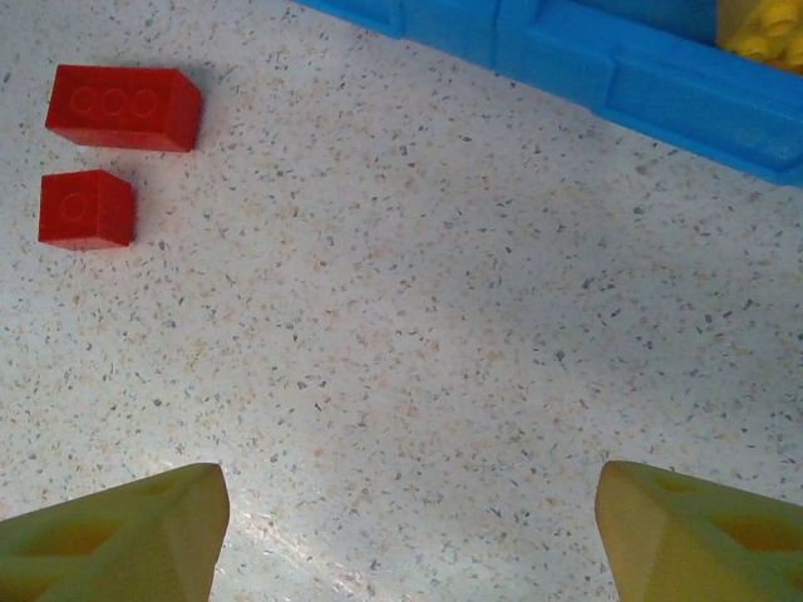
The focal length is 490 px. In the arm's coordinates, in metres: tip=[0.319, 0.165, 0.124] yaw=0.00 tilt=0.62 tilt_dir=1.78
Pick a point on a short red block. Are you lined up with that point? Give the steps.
Short red block: at (118, 107)
Going straight down, the gripper lands at: (449, 427)
Offset right in the picture: about -0.145 m
Offset up in the picture: about 0.143 m
Picture right, in the arm's axes = (cos(yaw), sin(yaw)) = (cos(0.00), sin(0.00)) = (1.000, 0.000)
Picture up, in the arm's axes = (-sin(yaw), cos(yaw)) = (0.000, 1.000)
Move = offset right * picture right + offset up * picture up = -0.145 * (1.000, 0.000) + 0.143 * (0.000, 1.000) = (-0.145, 0.143) m
Target = tip + move = (0.319, 0.165) + (-0.145, 0.143) = (0.174, 0.308) m
Distance to move = sqrt((-0.145)^2 + 0.143^2) = 0.204 m
Lined up (within 0.02 m)? 0.204 >= 0.02, so no
